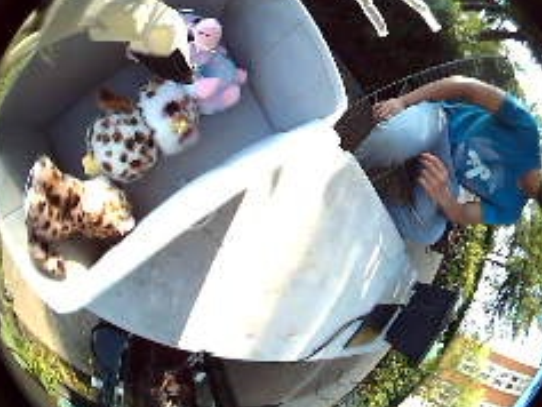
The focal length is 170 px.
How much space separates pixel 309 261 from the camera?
37.2 centimetres

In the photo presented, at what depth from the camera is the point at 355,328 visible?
0.560m

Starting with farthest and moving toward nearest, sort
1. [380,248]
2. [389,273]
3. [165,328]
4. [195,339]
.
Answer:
1. [389,273]
2. [380,248]
3. [195,339]
4. [165,328]

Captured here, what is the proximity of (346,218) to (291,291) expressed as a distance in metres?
0.220

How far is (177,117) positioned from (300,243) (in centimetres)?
30.8

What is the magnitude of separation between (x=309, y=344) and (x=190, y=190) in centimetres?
58.1

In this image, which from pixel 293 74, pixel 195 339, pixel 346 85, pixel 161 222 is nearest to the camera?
pixel 161 222

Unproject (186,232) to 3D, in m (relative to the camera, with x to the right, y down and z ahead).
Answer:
(-0.133, 0.045, 0.255)

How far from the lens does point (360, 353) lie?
2.299 ft

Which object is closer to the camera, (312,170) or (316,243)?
(312,170)

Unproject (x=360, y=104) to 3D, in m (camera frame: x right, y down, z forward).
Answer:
(0.646, -0.729, 1.054)

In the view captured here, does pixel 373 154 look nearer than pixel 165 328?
No

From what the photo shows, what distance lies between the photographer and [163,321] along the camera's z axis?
259mm

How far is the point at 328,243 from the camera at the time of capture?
0.389 m

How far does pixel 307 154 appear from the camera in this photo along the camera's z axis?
0.331 meters

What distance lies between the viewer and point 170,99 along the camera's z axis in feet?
0.494

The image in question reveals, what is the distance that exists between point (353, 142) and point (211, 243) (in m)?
1.145

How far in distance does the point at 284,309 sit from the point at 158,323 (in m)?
0.278

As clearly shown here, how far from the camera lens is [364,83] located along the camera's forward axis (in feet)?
3.283

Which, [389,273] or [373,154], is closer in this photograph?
[373,154]

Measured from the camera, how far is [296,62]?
0.162 m

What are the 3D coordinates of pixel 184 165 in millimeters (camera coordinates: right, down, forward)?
(-125, -54, 230)

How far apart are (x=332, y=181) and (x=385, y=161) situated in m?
0.305
